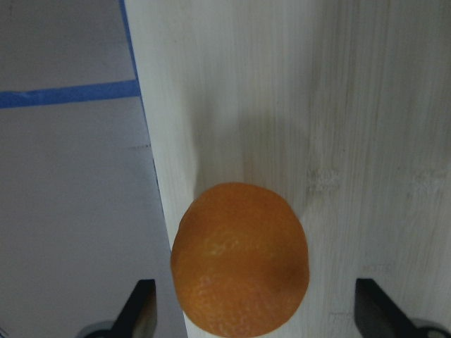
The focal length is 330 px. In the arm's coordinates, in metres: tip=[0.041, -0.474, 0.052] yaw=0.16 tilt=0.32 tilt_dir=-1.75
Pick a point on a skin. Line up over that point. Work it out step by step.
Skin: pixel (254, 320)
Where the gripper would land: (252, 287)
Offset right in the picture: about 0.001 m
Offset up in the picture: about -0.005 m
Picture right, in the arm's axes = (cos(yaw), sin(yaw)) = (cos(0.16), sin(0.16)) = (0.987, 0.159)
Picture up, in the arm's axes = (-sin(yaw), cos(yaw)) = (-0.159, 0.987)
Move = offset right * picture right + offset up * picture up = 0.001 * (0.987, 0.159) + (-0.005) * (-0.159, 0.987) = (0.002, -0.005) m
Target = tip + move = (0.041, -0.474) + (0.002, -0.005) = (0.043, -0.479) m
Distance to move = sqrt(0.002^2 + (-0.005)^2) = 0.005 m
Lined up already (within 0.02 m)? 0.005 < 0.02, so yes
